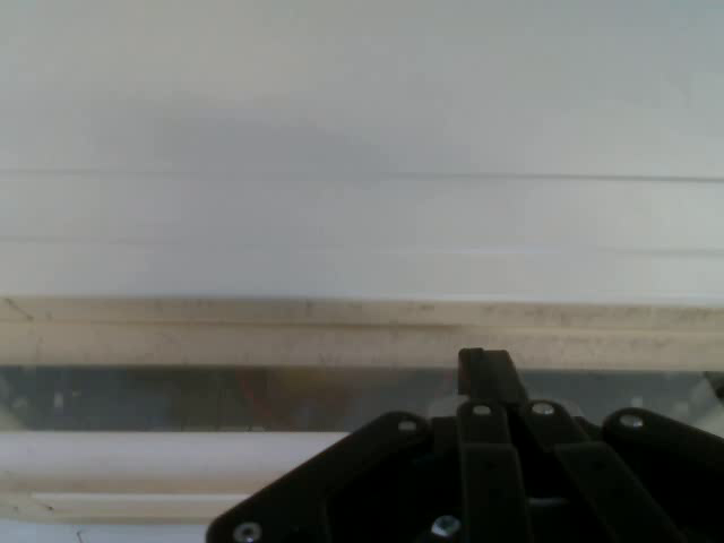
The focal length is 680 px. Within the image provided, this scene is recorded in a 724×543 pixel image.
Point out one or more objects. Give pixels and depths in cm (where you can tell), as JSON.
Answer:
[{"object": "glass", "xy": [169, 396]}, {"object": "handle", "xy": [135, 451], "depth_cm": 21.4}]

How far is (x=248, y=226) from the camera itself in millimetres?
236

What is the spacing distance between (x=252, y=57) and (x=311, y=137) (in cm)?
4.5

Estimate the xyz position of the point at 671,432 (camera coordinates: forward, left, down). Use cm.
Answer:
(13.0, -5.8, 3.1)

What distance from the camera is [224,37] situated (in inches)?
10.71

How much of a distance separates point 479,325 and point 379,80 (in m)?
0.103

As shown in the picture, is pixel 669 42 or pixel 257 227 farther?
pixel 669 42

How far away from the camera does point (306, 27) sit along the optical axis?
0.909 ft

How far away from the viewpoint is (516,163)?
0.252 meters

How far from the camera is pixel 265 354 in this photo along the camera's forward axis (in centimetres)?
25.5

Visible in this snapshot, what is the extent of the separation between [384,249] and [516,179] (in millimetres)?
57

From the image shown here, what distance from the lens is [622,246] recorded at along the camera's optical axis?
0.785ft

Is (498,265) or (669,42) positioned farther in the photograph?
(669,42)

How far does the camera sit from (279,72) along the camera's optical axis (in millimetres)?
267

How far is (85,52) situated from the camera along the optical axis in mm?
267

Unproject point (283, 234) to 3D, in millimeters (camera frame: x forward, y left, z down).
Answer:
(236, 27, -12)

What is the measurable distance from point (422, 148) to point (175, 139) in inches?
3.56
